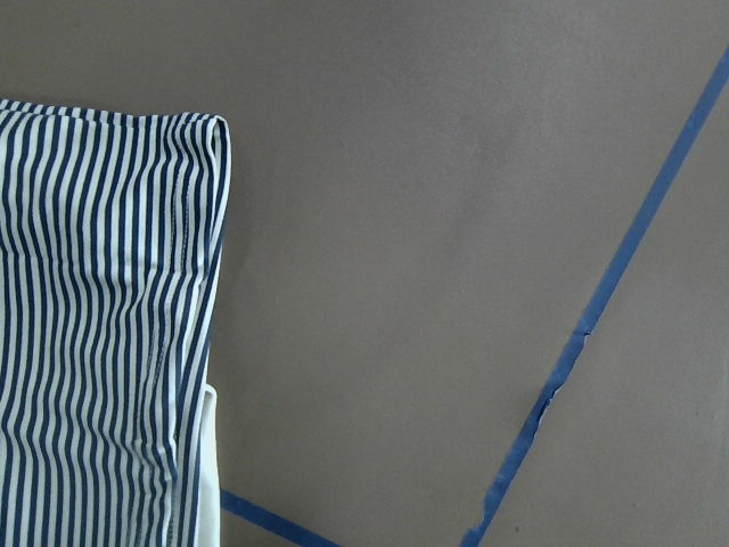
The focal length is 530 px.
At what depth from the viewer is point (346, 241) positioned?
0.294 m

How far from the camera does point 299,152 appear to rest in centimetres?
29.0

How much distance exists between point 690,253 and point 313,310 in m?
0.229

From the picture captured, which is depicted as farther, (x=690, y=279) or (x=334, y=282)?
(x=690, y=279)

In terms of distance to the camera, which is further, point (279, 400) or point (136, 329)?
point (279, 400)

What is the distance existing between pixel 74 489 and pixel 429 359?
19.8 cm

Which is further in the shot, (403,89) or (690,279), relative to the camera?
(690,279)

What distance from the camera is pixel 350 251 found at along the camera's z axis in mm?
294

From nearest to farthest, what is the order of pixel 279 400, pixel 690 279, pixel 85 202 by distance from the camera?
pixel 85 202 → pixel 279 400 → pixel 690 279

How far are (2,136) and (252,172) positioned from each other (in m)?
0.121

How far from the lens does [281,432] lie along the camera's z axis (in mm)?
291

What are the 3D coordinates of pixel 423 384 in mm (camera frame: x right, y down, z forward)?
(33, 64, 300)

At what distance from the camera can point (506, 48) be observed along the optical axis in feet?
0.994

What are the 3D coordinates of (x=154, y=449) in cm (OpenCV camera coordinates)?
(-10.8, 9.0, 26.8)

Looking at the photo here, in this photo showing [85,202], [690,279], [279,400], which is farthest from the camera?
[690,279]

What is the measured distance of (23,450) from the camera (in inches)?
10.46

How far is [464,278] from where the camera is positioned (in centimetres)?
30.2

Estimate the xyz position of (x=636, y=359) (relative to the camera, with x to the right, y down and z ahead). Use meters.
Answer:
(0.161, 0.052, 0.314)

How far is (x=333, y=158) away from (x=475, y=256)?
0.098m

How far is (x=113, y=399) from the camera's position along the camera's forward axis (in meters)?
0.267

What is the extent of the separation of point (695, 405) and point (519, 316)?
125mm

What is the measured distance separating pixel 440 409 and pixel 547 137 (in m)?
0.169

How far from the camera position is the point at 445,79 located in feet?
0.981
